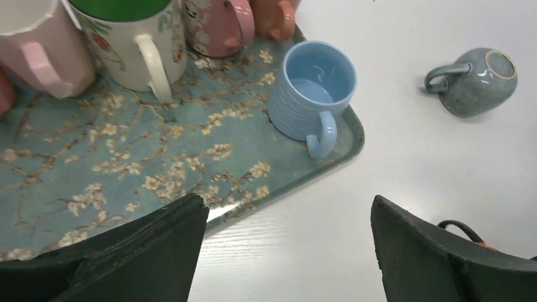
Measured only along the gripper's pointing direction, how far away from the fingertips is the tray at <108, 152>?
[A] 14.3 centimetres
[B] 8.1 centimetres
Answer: [A] 14.3 centimetres
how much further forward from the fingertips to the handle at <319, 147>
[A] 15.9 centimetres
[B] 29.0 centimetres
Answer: [A] 15.9 centimetres
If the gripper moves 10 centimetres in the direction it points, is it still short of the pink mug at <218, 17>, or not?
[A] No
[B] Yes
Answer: [B] Yes
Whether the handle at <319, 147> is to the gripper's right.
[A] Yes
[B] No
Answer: [A] Yes
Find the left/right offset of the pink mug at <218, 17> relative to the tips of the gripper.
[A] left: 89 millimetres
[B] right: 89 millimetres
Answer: [A] left: 89 millimetres
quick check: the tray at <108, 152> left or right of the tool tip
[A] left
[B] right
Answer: [A] left
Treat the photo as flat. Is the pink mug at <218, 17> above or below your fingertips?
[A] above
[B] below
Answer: [A] above
